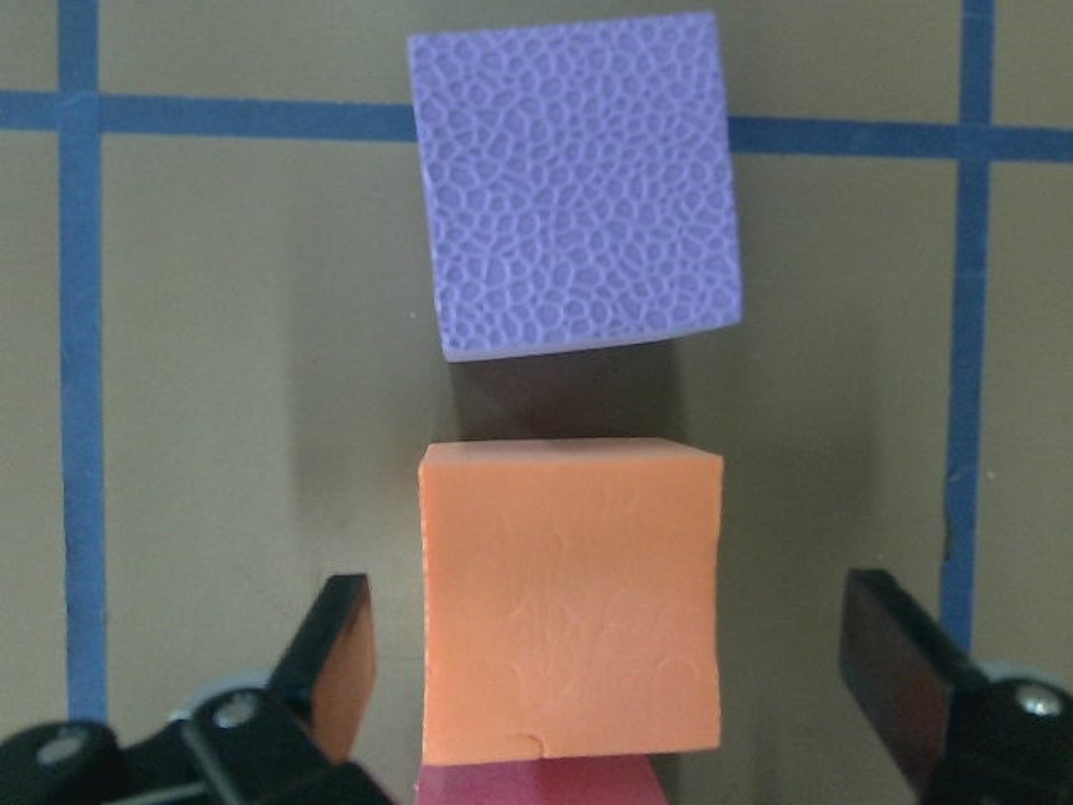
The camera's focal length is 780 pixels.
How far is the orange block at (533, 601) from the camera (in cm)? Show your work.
Actual size ≈ 5.7 cm
Edge pixels: (427, 603), (713, 598)
Size in the image = √((713 − 427)² + (603 − 598)²) = 286 px
Distance = focal length × actual size ÷ size in the image = 780 × 5.7 ÷ 286 = 15.5 cm
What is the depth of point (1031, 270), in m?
0.224
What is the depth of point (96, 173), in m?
0.199
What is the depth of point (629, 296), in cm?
15.1
